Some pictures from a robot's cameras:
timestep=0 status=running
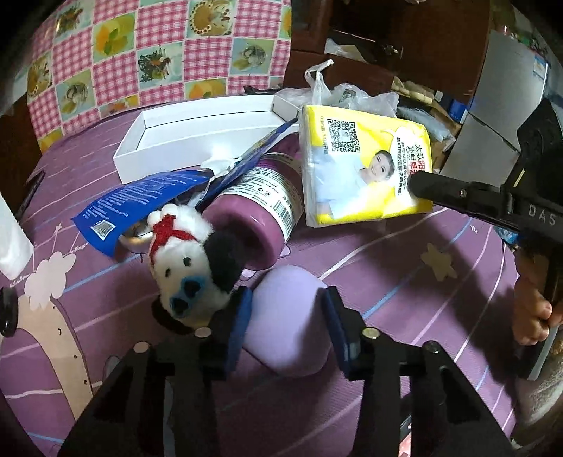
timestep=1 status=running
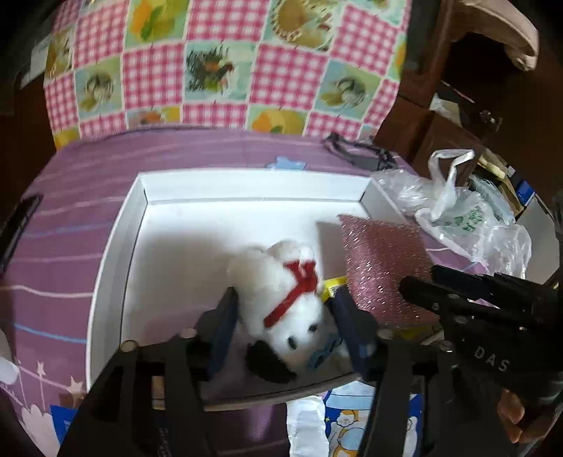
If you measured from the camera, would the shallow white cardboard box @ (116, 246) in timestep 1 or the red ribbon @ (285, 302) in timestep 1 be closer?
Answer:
The red ribbon is closer.
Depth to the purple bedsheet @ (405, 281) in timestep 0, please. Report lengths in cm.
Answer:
15.8 centimeters, roughly.
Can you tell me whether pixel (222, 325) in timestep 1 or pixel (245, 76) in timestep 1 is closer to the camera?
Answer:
Going with pixel (222, 325) in timestep 1.
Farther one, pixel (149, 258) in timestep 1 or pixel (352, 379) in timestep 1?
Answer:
Farther: pixel (149, 258) in timestep 1
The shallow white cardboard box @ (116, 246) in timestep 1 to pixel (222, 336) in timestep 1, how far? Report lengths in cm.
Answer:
About 11.7 centimeters.
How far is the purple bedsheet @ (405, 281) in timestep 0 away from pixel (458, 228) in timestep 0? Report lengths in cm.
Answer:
Approximately 15.1 centimeters.
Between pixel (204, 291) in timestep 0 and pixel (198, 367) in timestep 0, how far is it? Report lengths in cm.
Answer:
They're about 4.3 centimeters apart.
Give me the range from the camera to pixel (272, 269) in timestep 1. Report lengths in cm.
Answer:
Roughly 10.7 centimeters.
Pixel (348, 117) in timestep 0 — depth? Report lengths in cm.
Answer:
I'd estimate 10.8 centimeters.
